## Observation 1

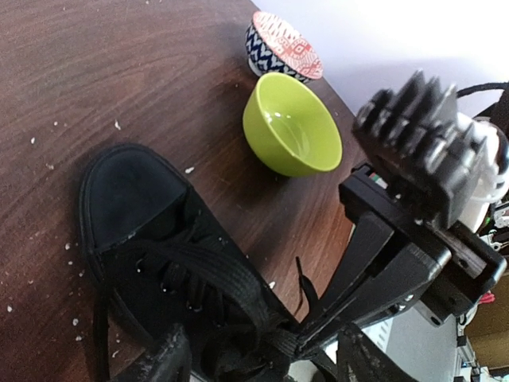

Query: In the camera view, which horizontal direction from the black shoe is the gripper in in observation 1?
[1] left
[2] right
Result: 2
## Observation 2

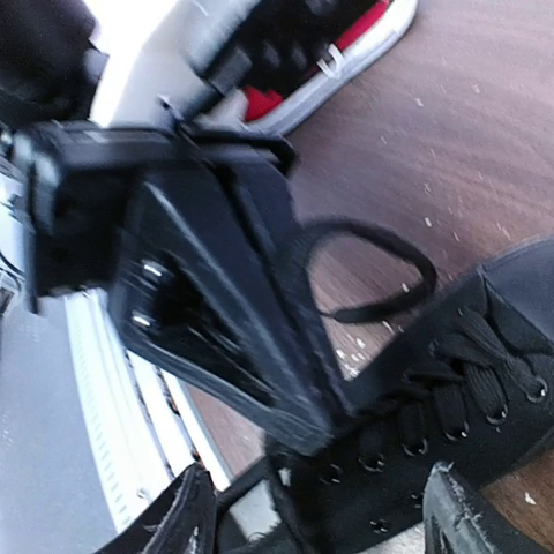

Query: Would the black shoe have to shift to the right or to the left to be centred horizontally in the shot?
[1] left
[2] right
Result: 1
